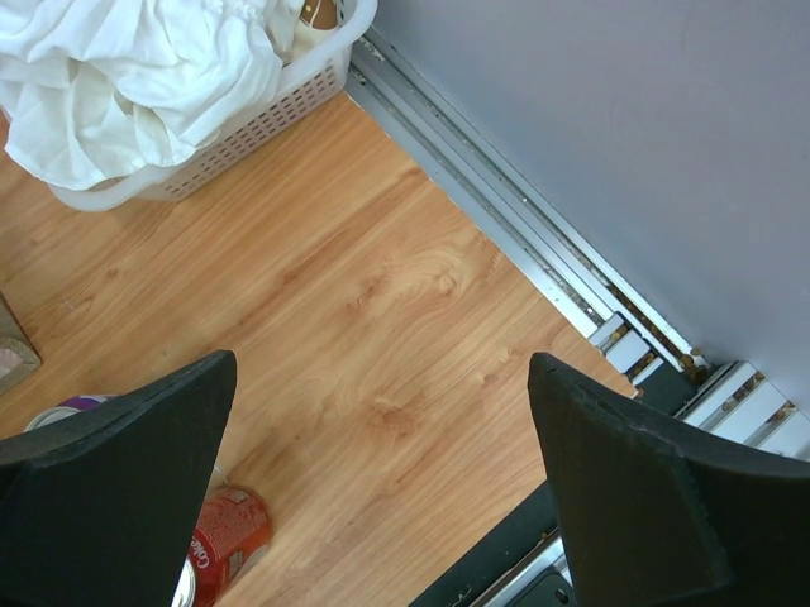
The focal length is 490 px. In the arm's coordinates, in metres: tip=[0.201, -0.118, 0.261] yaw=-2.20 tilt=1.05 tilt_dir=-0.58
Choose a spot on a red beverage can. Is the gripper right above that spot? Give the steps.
Red beverage can: at (232, 531)
Where the gripper would land: (418, 380)
Gap right in the picture ~ -0.120 m
Gap up in the picture ~ -0.100 m
Picture right, in the arm's axes = (cos(yaw), sin(yaw)) = (cos(-2.20), sin(-2.20)) = (-0.589, -0.808)
Picture up, in the arm's axes = (-sin(yaw), cos(yaw)) = (0.808, -0.589)
Move = gap right * picture right + gap up * picture up = -0.120 * (-0.589, -0.808) + (-0.100) * (0.808, -0.589) = (-0.010, 0.156) m
New position = tip + move = (0.201, -0.118) + (-0.010, 0.156) = (0.191, 0.038) m
Distance to move = sqrt((-0.010)**2 + 0.156**2) = 0.156 m
Lined up (within 0.02 m)? 0.156 >= 0.02, so no
